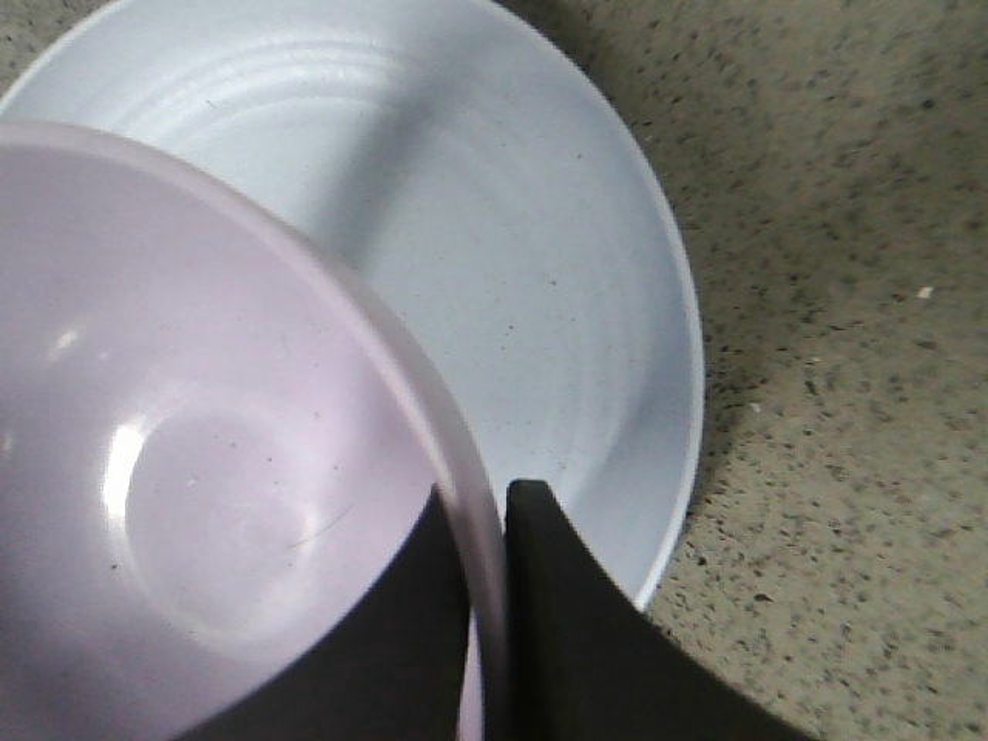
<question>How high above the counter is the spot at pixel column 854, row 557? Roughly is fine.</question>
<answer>Roughly 0 centimeters</answer>
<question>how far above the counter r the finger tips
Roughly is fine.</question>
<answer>Roughly 10 centimeters</answer>
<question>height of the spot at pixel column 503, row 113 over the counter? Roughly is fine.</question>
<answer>Roughly 2 centimeters</answer>
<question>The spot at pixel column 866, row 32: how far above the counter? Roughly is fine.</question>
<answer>Roughly 0 centimeters</answer>
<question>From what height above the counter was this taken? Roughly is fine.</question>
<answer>Roughly 22 centimeters</answer>
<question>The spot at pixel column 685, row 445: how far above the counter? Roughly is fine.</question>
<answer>Roughly 2 centimeters</answer>
